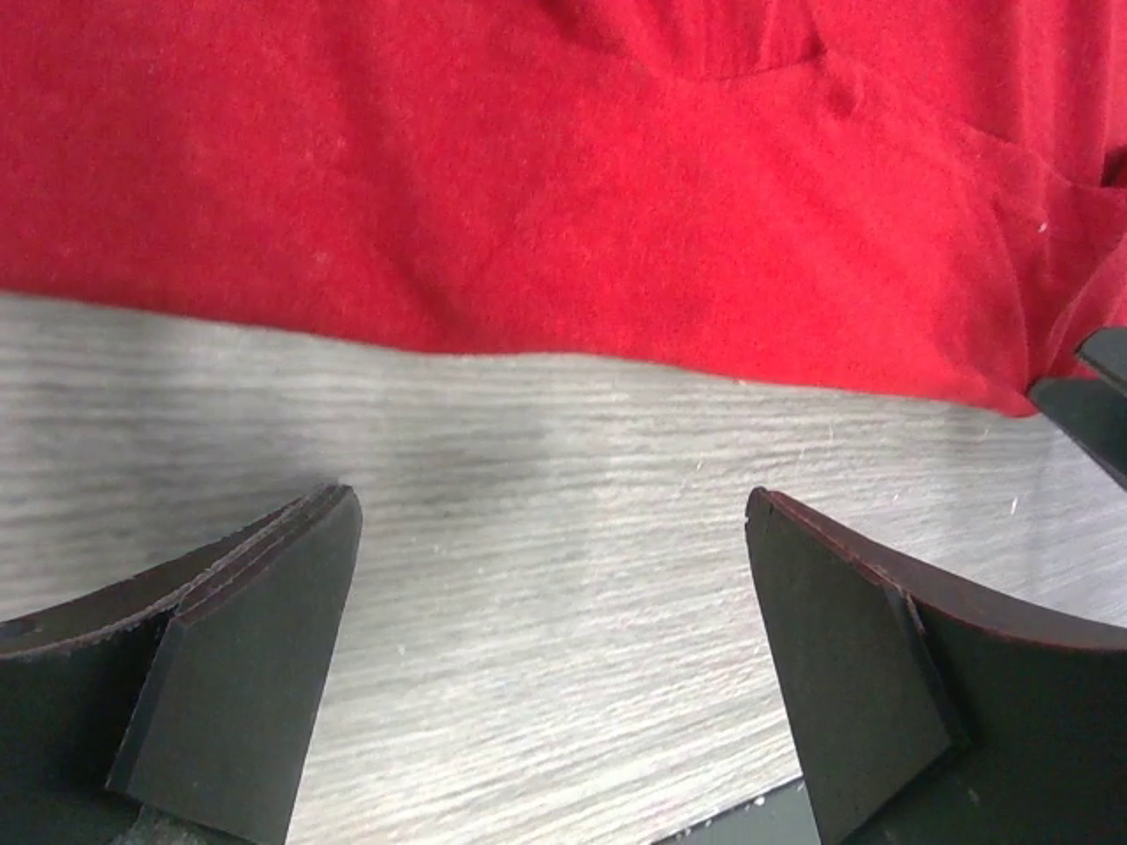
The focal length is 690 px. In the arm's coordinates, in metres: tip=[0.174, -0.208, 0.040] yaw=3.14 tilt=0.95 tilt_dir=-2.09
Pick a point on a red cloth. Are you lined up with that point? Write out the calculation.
Red cloth: pixel (854, 194)
Spot straight below the gripper: (482, 490)
Offset right in the image: about 0.144 m
Offset up in the image: about 0.091 m
Image right, in the arm's axes = (cos(yaw), sin(yaw)) = (cos(3.14), sin(3.14)) = (-1.000, 0.002)
Image up, in the arm's axes = (-sin(yaw), cos(yaw)) = (-0.002, -1.000)
Move = offset right * image right + offset up * image up = 0.144 * (-1.000, 0.002) + 0.091 * (-0.002, -1.000) = (-0.144, -0.091) m
Target = tip + move = (0.174, -0.208) + (-0.144, -0.091) = (0.030, -0.299) m
Distance to move = sqrt((-0.144)^2 + (-0.091)^2) = 0.170 m
Lined up (within 0.02 m)? 0.170 >= 0.02, so no
